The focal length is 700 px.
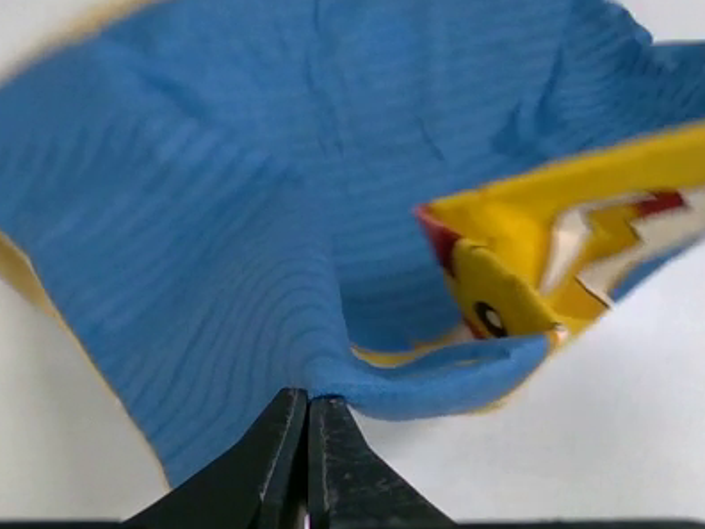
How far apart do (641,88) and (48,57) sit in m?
0.349

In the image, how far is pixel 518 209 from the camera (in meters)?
0.259

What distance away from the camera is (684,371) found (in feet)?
1.500

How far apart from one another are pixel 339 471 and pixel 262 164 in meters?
0.306

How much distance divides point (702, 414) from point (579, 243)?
259 millimetres

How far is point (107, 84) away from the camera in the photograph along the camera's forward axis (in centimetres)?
37.1

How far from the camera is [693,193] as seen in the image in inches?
10.31

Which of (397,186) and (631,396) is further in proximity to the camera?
(631,396)

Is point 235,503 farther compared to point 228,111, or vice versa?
point 228,111

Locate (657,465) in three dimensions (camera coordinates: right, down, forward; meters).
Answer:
(0.195, 0.129, 0.439)

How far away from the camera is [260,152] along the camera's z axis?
0.392 m

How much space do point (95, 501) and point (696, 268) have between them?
407 mm

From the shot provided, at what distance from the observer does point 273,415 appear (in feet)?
0.403

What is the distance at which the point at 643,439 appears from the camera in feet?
1.443

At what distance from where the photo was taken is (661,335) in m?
0.458

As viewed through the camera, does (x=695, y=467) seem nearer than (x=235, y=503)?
No

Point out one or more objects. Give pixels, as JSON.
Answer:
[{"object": "cloth", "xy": [276, 211]}]

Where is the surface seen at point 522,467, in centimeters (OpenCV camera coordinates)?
(10.3, 12.4, 41.7)
